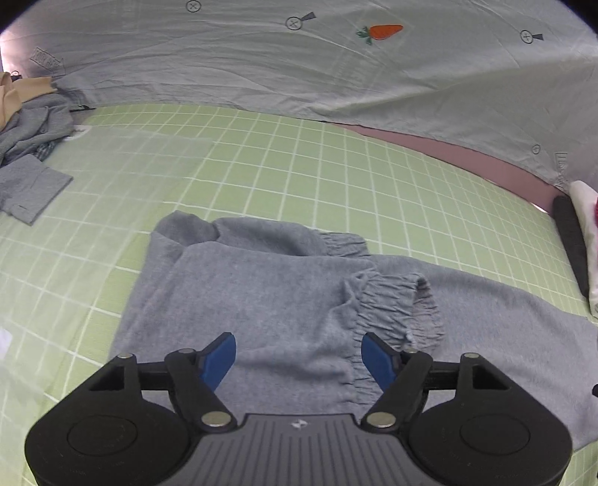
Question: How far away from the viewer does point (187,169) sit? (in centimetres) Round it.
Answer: 32 cm.

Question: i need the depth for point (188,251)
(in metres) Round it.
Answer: 0.22 m.

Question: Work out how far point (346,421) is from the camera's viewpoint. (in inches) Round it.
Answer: 2 in.

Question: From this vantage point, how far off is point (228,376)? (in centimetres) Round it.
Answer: 18 cm.

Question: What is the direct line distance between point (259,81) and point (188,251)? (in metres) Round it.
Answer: 0.37 m.

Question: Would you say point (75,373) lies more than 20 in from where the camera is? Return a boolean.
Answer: False

